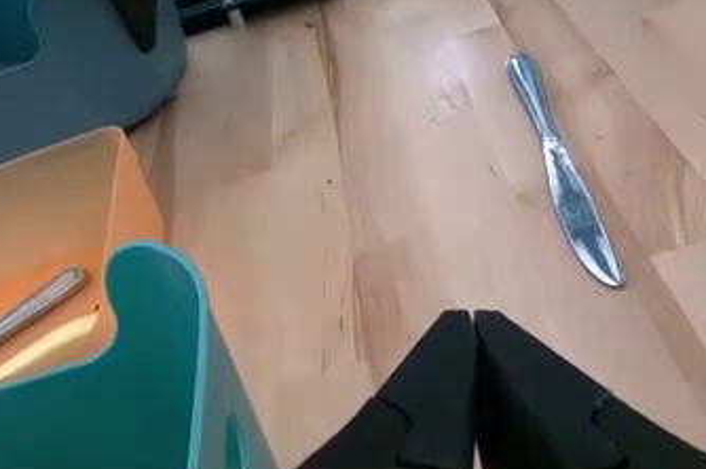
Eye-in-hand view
Question: Give me the depth of the knife seen at (x=578, y=214). Measure in cm. Answer in a sentence.
Answer: The camera is 35.7 cm from the knife seen at (x=578, y=214).

Question: is the knife seen at (x=578, y=214) more right than the gripper fingers
Answer: Yes.

